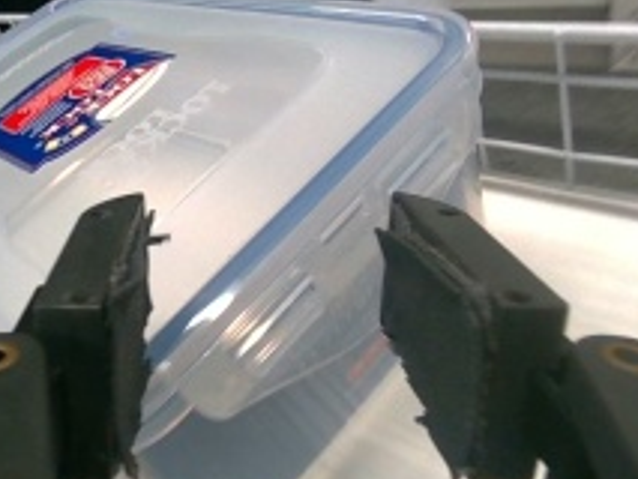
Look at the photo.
The point at (615, 444) appears at a camera distance of 0.063 m.
As the crow flies, the point at (615, 7) to the point at (97, 348) is 1.751 m.
From the point at (453, 435) to the point at (169, 40) it is 0.199 m.
In camera coordinates, the point at (615, 7) has a depth of 1.584 m.
